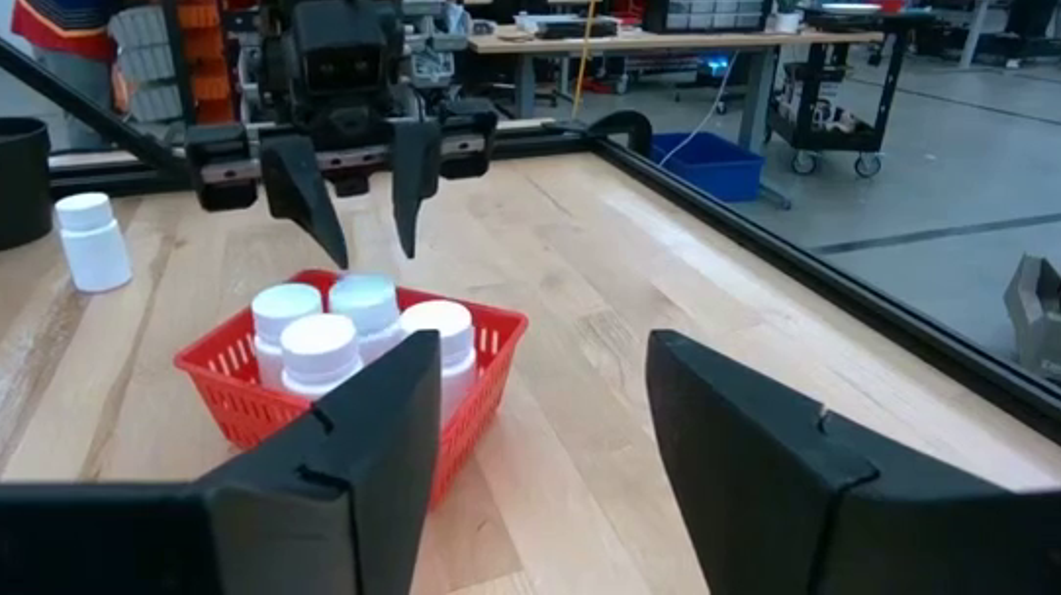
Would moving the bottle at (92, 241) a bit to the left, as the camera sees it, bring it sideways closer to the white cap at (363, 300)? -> no
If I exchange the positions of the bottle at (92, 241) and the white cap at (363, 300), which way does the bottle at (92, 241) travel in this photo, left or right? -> right
